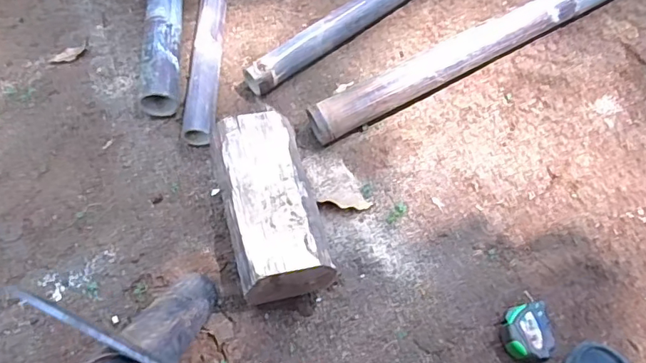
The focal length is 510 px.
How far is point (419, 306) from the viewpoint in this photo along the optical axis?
76.2 cm

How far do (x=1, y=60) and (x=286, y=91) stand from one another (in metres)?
0.58

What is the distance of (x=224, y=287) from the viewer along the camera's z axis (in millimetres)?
782

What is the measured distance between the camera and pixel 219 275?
791 mm

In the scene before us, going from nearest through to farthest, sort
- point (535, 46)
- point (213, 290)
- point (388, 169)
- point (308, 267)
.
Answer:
point (308, 267)
point (213, 290)
point (388, 169)
point (535, 46)

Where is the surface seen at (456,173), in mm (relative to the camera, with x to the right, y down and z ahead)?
(228, -15, 871)

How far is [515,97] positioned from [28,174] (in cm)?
88.3

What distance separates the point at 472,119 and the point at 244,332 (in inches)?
21.26

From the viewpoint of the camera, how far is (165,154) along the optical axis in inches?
35.33

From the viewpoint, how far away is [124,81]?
0.96 m

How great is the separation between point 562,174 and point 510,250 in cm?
17.7

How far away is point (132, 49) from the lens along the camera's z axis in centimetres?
100.1

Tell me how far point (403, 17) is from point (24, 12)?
0.79 meters

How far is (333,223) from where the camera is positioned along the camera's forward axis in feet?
2.72

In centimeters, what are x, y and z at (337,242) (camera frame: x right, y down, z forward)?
(2.2, 9.7, 81.5)

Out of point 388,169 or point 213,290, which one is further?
point 388,169

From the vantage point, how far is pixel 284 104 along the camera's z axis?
0.94 m

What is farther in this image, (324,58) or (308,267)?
(324,58)

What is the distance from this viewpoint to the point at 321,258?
668 millimetres

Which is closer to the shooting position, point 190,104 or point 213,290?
point 213,290

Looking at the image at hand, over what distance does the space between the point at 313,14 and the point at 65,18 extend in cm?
51.6

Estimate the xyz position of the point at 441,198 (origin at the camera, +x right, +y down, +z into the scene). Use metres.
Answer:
(0.197, 0.028, 0.850)

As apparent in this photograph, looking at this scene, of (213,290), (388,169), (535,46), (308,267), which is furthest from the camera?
(535,46)
